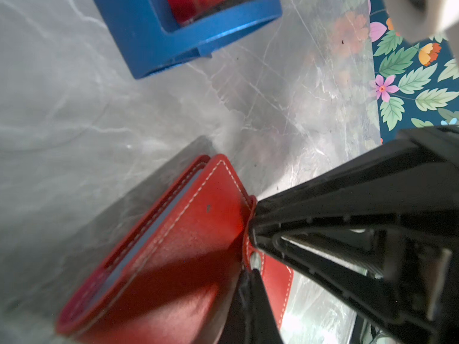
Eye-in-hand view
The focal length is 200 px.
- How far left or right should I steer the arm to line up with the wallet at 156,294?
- left: 3.3 centimetres
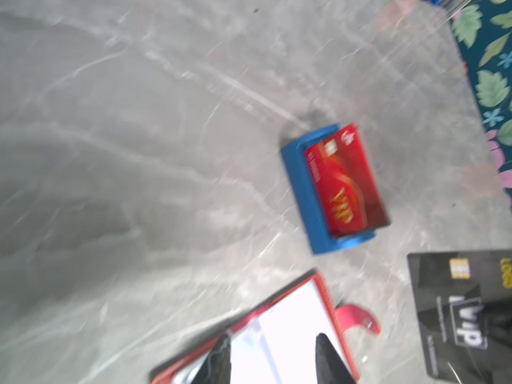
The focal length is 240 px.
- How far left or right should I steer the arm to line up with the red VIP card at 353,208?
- right: 6.8 centimetres
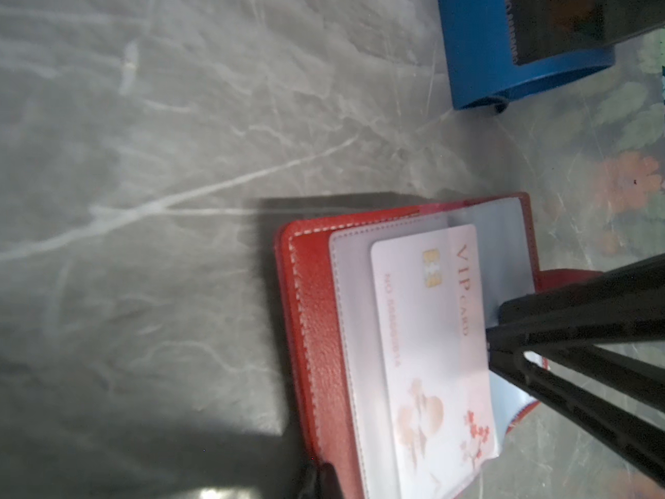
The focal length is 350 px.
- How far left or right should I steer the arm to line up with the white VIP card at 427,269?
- right: 3.4 centimetres
